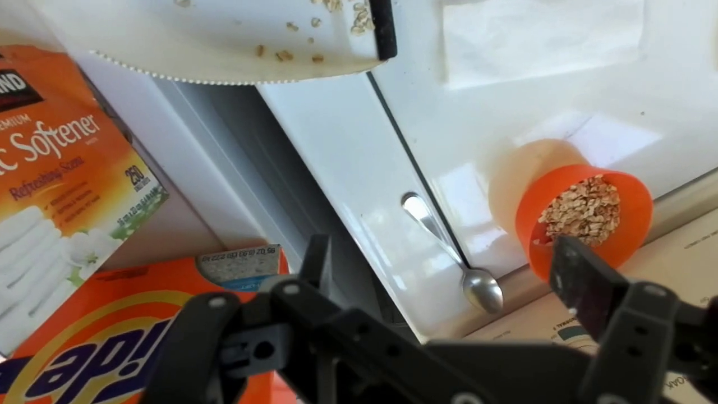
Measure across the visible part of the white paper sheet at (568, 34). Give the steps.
Actual size ≈ 17.0 cm
Edge pixels: (444, 47), (642, 27)
Size in the image = sqrt((642 - 444)^2 + (47 - 27)^2) = 199 px
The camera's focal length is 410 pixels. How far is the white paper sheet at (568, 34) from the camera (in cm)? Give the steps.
Depth = focal length * actual size / size in the image = 410 * 17.0 / 199 = 35.0 cm
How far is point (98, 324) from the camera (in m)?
0.307
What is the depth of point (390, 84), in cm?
34.2
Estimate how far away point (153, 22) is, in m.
0.288
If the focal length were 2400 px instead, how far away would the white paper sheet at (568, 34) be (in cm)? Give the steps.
Depth = focal length * actual size / size in the image = 2400 * 17.0 / 199 = 205.0 cm
